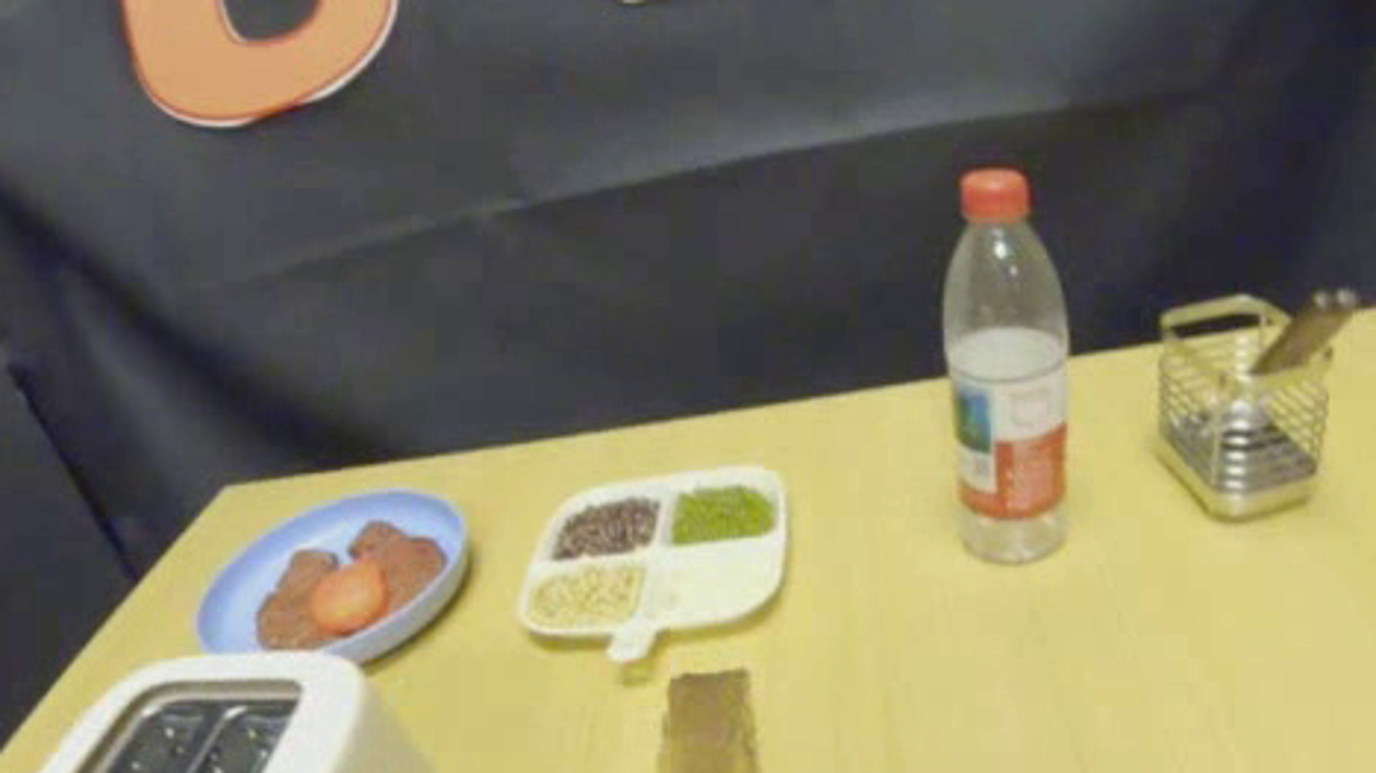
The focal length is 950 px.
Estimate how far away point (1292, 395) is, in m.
0.48
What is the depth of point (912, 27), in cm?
73.7
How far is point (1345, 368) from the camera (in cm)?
63.9
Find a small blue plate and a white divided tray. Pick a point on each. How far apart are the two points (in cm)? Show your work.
Small blue plate: pixel (227, 615), depth ≈ 57.0 cm
White divided tray: pixel (671, 586), depth ≈ 53.9 cm
Difference across the image ≈ 31.7 cm
Depth difference = 57.0 − 53.9 = 3.1 cm
Distance = √(difference across the image² + depth difference²) = √(31.7² + 3.1²) = 31.9 cm
